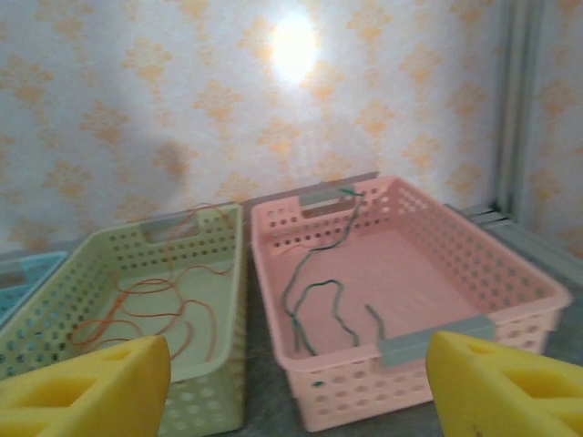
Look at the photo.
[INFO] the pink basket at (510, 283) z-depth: 29.7cm
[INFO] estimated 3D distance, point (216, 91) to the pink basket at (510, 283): 39.1cm
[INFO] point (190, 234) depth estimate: 50.3cm
